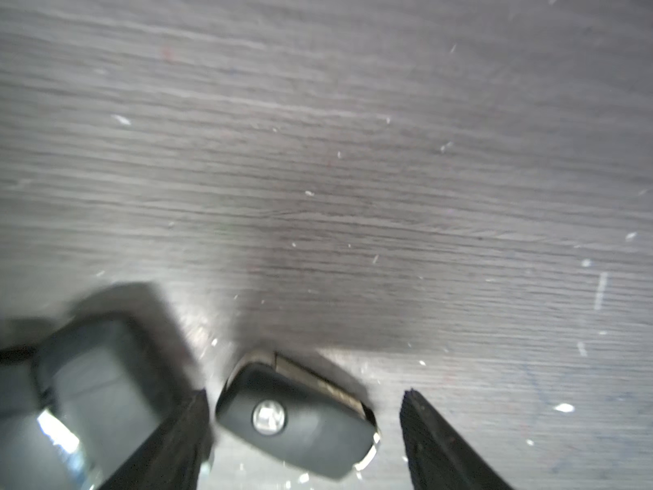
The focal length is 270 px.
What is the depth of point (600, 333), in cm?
12.3
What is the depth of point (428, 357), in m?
0.12
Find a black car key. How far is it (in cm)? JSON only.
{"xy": [280, 407], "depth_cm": 10.1}
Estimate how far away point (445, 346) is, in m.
0.12
